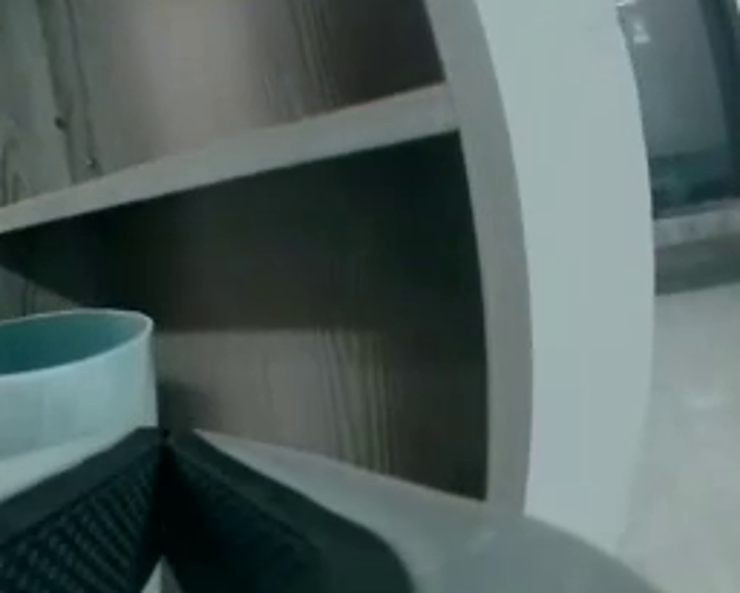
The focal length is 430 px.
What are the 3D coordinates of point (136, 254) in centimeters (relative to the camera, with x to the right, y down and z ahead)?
(-16.7, -2.7, 28.6)

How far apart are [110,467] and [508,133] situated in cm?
11.8

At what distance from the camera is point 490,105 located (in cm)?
10.6

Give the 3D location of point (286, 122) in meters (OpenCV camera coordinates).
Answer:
(-0.043, -0.101, 0.240)

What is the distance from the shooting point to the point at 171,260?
28.2 cm

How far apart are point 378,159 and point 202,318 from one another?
16.1 cm

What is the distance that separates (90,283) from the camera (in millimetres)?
263

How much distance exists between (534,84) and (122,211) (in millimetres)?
273

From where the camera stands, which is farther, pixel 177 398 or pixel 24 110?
pixel 177 398

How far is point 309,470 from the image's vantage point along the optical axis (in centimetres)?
9.7

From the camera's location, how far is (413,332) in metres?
0.269

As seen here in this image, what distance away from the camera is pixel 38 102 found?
0.686ft

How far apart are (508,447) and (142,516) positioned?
10.1 cm

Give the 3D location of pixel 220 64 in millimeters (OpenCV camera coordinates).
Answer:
(-83, -143, 233)

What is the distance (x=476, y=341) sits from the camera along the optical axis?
0.263 metres

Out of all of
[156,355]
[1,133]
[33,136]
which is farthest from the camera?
[156,355]

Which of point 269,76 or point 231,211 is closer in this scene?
point 269,76

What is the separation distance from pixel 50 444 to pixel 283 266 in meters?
0.190

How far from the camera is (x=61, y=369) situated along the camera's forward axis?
9.0cm

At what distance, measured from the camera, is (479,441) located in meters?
0.283

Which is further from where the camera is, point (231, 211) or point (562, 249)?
point (231, 211)

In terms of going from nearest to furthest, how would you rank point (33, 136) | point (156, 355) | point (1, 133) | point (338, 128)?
point (338, 128)
point (1, 133)
point (33, 136)
point (156, 355)

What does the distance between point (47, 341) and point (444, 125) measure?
0.511 feet
